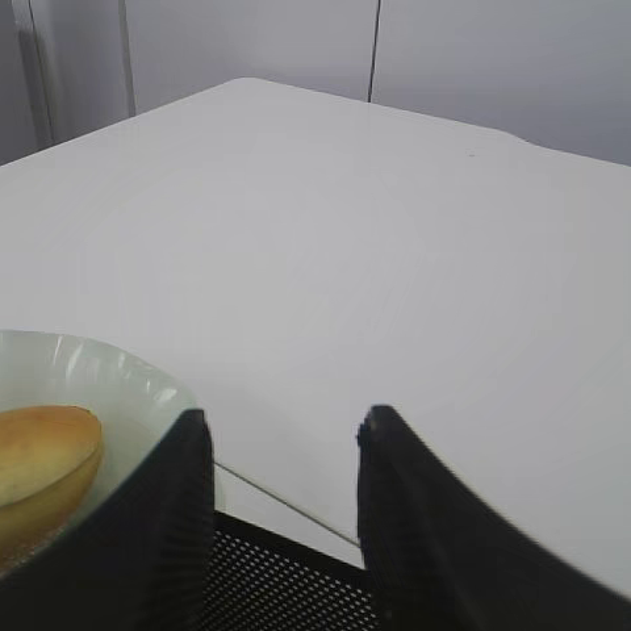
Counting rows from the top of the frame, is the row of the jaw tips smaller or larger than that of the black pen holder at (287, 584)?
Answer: smaller
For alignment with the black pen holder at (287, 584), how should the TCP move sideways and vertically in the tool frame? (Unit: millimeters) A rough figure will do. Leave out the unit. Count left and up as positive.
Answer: [-2, -91]
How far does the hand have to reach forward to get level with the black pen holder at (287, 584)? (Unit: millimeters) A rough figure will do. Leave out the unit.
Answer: 44
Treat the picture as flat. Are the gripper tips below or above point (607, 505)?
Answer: above
